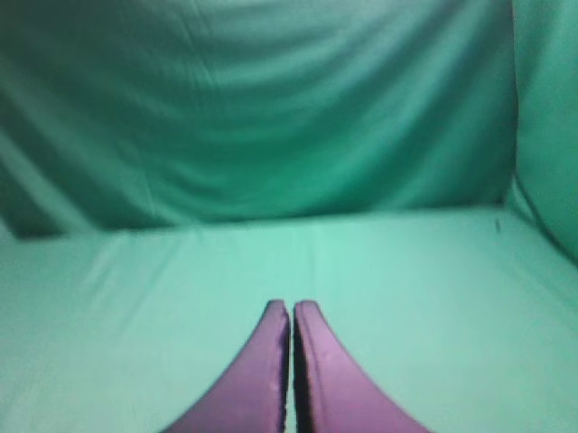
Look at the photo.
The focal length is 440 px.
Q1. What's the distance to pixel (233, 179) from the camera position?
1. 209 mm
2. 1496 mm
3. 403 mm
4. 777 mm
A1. 4.

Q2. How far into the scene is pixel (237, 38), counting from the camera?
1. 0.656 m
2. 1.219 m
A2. 1.

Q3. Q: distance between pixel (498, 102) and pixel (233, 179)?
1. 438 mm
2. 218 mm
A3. 1.

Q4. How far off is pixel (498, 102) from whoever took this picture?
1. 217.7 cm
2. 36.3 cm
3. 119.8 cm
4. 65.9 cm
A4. 4.

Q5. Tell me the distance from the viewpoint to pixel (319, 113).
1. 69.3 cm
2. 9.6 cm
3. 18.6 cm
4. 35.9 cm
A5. 1.

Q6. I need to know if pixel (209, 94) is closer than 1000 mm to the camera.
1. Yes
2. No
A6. 1.

